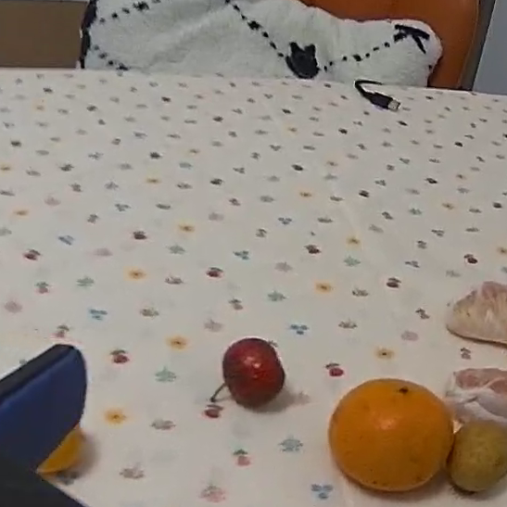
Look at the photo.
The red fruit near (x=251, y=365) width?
2.3cm

